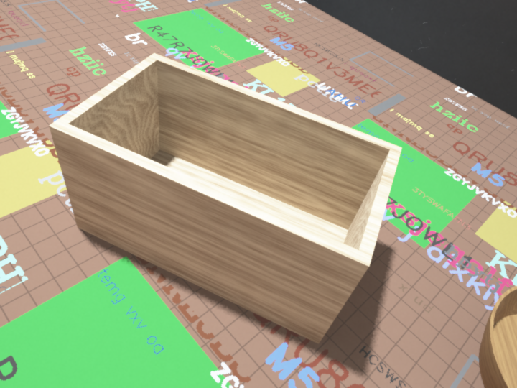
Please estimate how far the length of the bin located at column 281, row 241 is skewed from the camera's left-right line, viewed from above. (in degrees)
23
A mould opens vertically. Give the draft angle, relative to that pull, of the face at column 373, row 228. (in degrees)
90
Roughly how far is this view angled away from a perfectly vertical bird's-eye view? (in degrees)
44
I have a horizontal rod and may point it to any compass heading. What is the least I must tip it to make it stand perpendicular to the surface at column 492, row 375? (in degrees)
18
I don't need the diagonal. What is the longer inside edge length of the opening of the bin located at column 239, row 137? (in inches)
6.5
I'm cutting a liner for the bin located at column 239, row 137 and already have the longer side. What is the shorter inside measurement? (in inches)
3.4
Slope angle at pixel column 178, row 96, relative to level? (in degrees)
90
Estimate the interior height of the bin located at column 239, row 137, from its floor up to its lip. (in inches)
3.2
